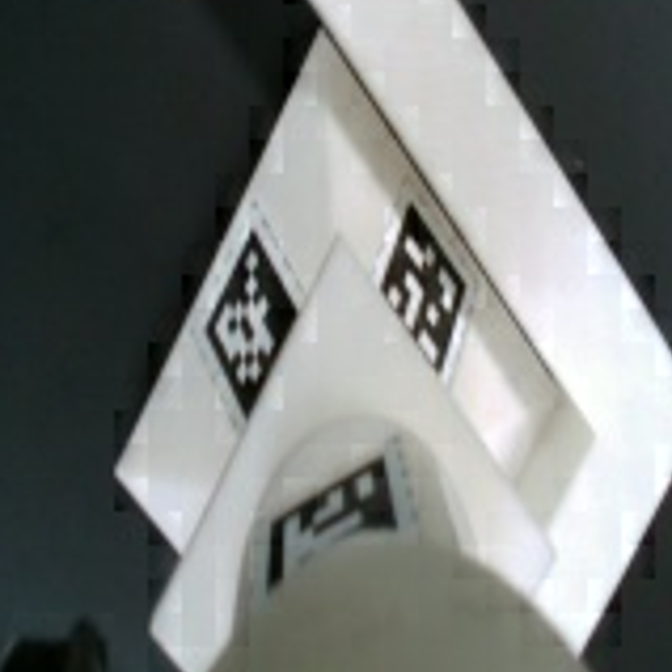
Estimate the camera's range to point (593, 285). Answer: 15.8 centimetres
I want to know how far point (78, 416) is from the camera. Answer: 18.7 centimetres
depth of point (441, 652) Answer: 6.3 centimetres
